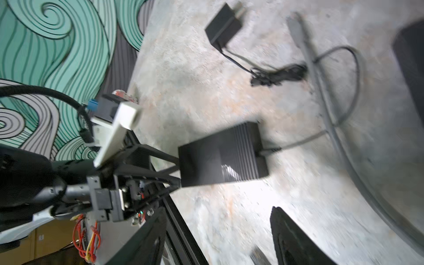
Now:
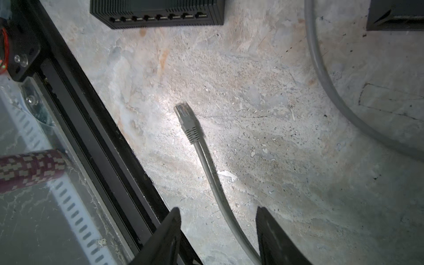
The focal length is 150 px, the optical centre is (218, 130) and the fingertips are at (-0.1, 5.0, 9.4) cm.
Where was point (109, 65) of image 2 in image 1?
[195, 211]
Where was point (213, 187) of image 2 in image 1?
out of view
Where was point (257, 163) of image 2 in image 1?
out of view
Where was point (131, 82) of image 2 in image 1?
[212, 225]
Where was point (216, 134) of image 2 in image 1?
out of view
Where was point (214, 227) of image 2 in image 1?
out of view
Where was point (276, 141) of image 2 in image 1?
out of view
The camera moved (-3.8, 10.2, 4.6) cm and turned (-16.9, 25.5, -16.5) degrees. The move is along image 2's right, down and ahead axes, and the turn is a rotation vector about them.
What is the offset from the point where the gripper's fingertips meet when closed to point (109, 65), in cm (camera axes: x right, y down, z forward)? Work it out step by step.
Same point in image 1: (195, 211)
Lens distortion: small, but non-square pixels can throw off triangulation
Estimated depth ≈ 18.8 cm
Right of the camera ≈ -13.7 cm
Down from the camera ≈ -7.6 cm
From the fingertips = (right, down, depth) - fingertips = (-13.7, -7.6, 18.8) - (-0.1, 5.0, 9.4) = (-13.6, -12.6, 9.4) cm
If I closed now, would that point be between the fingertips? no
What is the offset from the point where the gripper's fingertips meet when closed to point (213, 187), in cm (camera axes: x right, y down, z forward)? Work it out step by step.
Same point in image 1: out of view, so can't triangulate
Estimated depth ≈ 16.3 cm
Right of the camera ≈ -0.5 cm
Down from the camera ≈ 5.9 cm
From the fingertips = (right, down, depth) - fingertips = (-0.5, 5.9, 16.3) - (-0.1, 5.0, 9.4) = (-0.4, 0.9, 6.9) cm
If I closed now, would that point be between the fingertips? no
